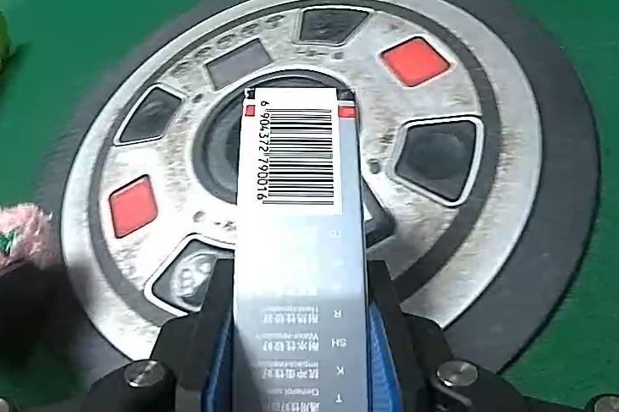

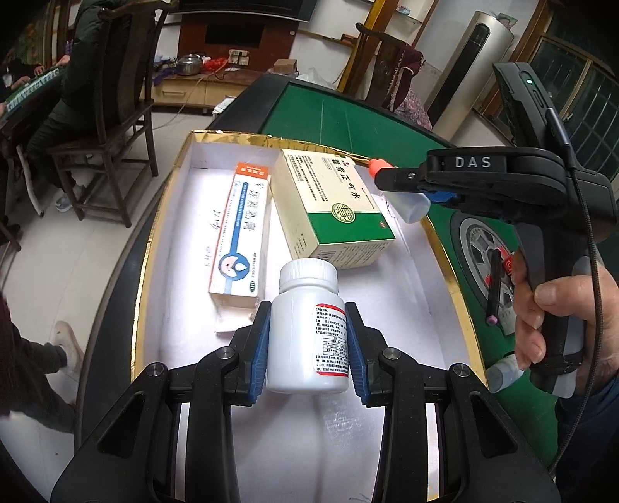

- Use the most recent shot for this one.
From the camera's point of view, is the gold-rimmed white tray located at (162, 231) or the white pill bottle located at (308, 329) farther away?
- The gold-rimmed white tray.
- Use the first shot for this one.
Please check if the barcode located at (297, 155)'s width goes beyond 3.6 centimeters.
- No.
